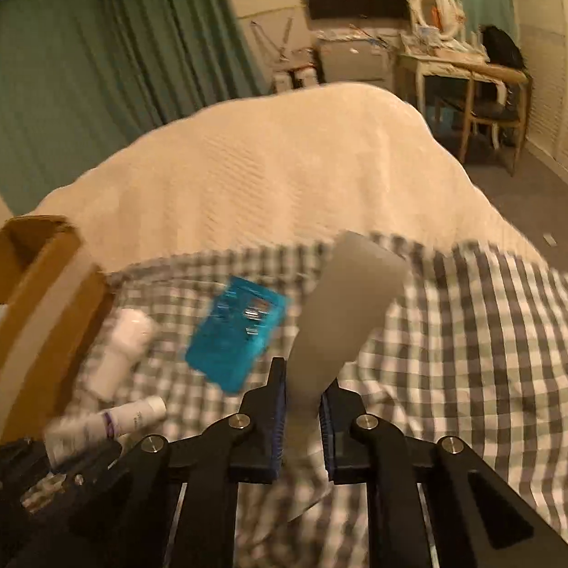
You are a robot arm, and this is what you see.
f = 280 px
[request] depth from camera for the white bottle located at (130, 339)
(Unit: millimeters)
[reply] 236 mm.
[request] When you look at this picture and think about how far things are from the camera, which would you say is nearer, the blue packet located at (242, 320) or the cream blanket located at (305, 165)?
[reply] The blue packet.
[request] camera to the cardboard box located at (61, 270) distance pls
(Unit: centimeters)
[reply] 21.6 cm.
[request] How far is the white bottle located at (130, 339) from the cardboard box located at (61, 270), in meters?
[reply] 0.110 m.
